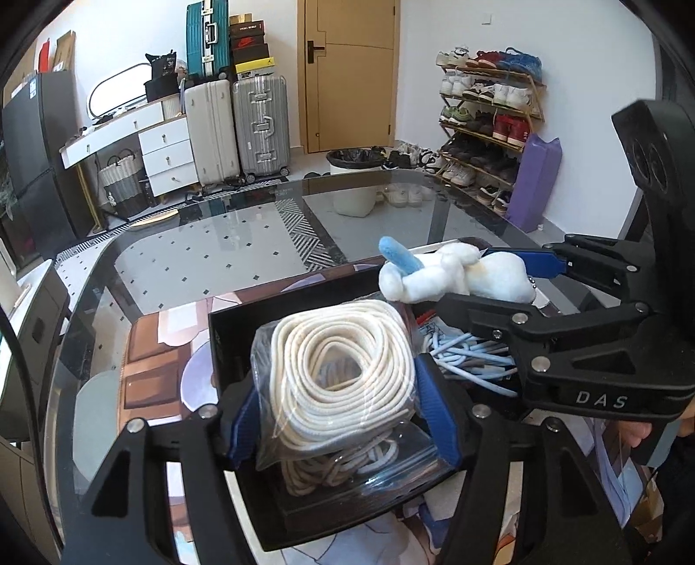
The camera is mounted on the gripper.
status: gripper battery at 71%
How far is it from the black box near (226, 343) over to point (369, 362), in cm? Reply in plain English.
Estimated: 7.9 cm.
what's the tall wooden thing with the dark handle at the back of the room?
a door
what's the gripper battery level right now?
the gripper battery is at 71%.
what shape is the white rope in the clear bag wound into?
it's wound into a rounded coil with a gap in the middle.
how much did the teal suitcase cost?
i can't tell the suitcase's price from a photo.
